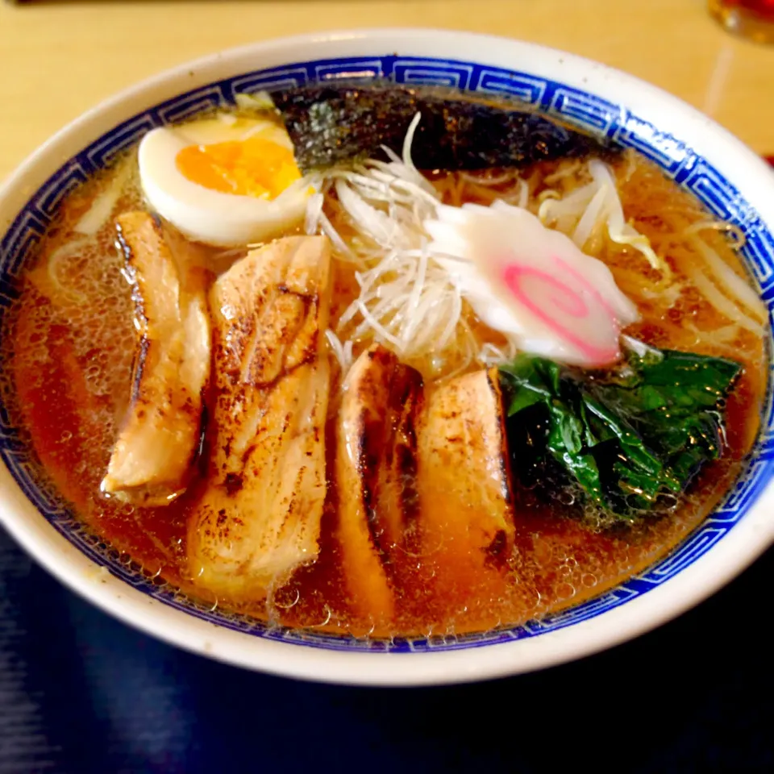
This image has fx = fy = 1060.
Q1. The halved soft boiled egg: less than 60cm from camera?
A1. yes

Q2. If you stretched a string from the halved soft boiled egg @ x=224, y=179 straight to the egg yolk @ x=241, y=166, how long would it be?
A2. 0.7cm

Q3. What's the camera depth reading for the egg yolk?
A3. 29.9cm

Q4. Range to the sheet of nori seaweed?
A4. 30.2cm

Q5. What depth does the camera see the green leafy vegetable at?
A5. 26.0cm

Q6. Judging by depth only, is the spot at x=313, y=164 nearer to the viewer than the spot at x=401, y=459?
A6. no

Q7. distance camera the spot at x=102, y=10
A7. 40.2cm

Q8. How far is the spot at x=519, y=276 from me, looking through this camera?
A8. 28.1cm

